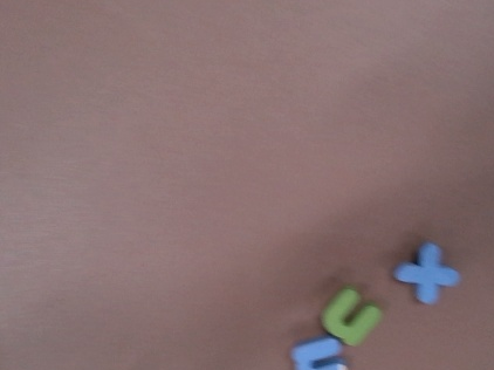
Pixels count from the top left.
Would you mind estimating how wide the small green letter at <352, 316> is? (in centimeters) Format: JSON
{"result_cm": 2.6}

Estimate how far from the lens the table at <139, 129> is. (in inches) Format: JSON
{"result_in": 8.4}

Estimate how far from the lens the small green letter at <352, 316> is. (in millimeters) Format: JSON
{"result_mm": 232}

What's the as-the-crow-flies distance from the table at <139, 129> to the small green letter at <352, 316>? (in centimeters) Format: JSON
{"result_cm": 13.9}

